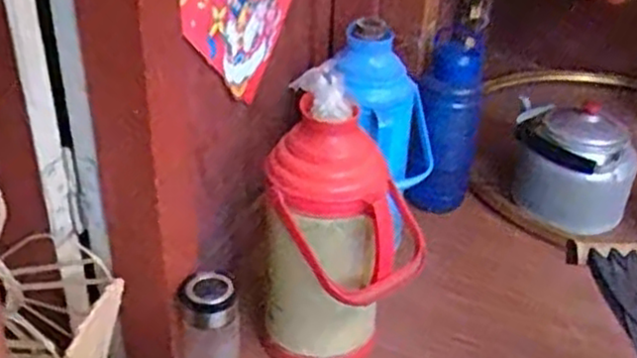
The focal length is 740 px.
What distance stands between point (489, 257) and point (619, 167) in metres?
0.27

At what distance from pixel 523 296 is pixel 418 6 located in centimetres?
49.8

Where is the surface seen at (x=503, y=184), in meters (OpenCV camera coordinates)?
(0.358, 0.011, 1.402)

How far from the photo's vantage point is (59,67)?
0.76 metres

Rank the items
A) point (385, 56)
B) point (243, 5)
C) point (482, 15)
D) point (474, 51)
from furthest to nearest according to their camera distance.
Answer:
point (482, 15)
point (474, 51)
point (385, 56)
point (243, 5)

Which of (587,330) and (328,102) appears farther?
(587,330)

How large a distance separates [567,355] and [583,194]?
34.3 centimetres

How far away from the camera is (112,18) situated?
0.69 meters

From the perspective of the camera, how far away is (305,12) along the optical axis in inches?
46.49

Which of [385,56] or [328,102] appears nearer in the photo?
[328,102]

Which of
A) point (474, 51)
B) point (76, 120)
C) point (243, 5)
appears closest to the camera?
point (76, 120)

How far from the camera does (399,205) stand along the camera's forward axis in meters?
0.97

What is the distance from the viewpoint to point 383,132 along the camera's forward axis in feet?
3.52

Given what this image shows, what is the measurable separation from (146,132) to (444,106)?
2.117 feet

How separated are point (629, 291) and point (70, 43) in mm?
592

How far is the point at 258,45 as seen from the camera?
3.402ft

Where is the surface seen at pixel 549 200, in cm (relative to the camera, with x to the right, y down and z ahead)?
(43.3, 4.0, 135.1)

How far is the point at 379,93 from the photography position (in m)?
1.07

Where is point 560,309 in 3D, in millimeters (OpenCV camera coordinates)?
(375, 203, 1107)

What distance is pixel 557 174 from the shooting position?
127.3 cm

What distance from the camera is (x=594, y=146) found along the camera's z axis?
4.019 feet

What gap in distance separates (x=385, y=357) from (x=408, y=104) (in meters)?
0.37

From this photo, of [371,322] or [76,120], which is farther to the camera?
[371,322]
